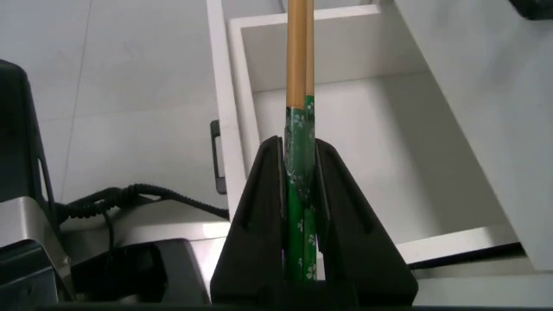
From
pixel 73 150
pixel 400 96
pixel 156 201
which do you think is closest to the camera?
pixel 400 96

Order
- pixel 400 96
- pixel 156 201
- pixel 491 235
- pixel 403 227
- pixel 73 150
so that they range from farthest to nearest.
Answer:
pixel 73 150 > pixel 156 201 > pixel 400 96 > pixel 403 227 > pixel 491 235

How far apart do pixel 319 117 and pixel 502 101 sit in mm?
276

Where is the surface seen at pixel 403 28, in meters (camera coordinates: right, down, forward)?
(0.189, -0.180, 0.408)

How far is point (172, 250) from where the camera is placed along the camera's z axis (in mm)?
533

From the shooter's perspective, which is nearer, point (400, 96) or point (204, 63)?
point (400, 96)

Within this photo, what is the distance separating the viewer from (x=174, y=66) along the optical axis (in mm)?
1007

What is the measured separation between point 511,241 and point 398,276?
0.862ft

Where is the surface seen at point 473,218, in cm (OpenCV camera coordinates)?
(28.4, 9.3, 39.6)

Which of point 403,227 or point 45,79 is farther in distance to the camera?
point 45,79

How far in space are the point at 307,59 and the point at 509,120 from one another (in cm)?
19.2

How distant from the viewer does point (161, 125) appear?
914 millimetres

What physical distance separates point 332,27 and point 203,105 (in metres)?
0.627

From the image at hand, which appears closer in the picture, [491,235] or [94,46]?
[491,235]

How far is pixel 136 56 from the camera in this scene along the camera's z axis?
3.380 feet

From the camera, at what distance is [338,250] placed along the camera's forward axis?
7.7cm

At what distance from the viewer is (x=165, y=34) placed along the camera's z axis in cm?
106.9

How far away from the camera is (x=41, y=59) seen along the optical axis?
1047 mm

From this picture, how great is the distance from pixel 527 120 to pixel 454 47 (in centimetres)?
9.2

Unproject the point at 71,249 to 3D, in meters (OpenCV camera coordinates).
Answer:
(-0.380, 0.181, 0.531)

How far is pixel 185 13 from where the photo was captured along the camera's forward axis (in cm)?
110.9

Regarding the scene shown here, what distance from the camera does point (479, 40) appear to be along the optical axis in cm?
22.6

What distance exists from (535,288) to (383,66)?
1.187 ft
